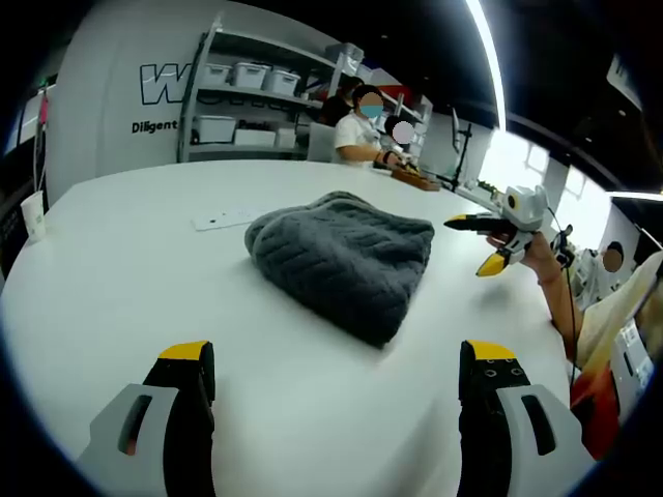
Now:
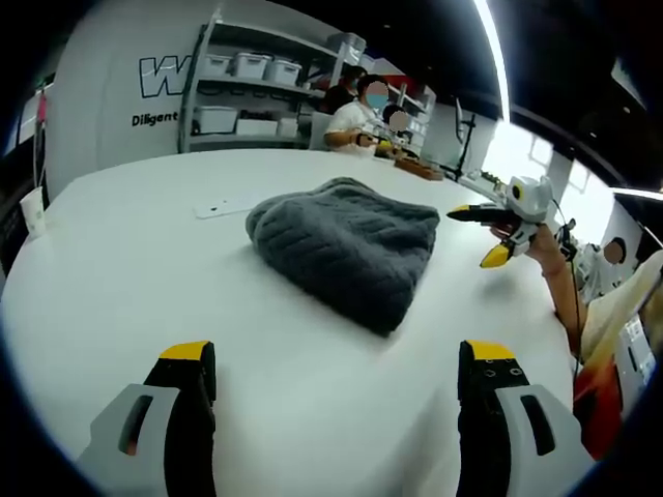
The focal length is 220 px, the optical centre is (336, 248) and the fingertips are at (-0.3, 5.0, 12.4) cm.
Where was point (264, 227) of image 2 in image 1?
[263, 241]
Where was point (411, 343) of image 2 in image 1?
[407, 352]
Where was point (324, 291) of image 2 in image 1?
[321, 305]
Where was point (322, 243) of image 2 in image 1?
[319, 259]
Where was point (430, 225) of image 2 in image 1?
[425, 238]
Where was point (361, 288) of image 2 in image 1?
[356, 302]
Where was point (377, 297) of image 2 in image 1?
[372, 311]
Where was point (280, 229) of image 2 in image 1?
[277, 244]
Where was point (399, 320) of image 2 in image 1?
[393, 332]
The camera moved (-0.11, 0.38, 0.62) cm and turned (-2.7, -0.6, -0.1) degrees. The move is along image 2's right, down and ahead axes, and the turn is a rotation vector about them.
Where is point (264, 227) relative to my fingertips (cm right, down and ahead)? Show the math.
In image 1: (263, 241)
Lens distortion: small
Without the rotation = (263, 241) rotated by (2.7, 0.6, 0.1) degrees = (265, 231)
Shift in y = 231 - 227 = 4 px, too small to triangulate
Estimated depth ≈ 20.5 cm
Right of the camera ≈ -6.9 cm
Down from the camera ≈ -2.1 cm
From the fingertips = (right, down, depth) - fingertips = (-6.9, -2.1, 20.5) - (-0.3, 5.0, 12.4) = (-6.6, -7.1, 8.1) cm
If I closed now, would that point be between the fingertips? no
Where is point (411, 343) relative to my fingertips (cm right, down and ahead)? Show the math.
In image 1: (407, 352)
Lens distortion: too large to triangulate
Estimated depth ≈ 17.7 cm
Right of the camera ≈ 6.8 cm
Down from the camera ≈ 8.5 cm
From the fingertips = (right, down, depth) - fingertips = (6.8, 8.5, 17.7) - (-0.3, 5.0, 12.4) = (7.1, 3.5, 5.3) cm
If I closed now, would that point be between the fingertips? no
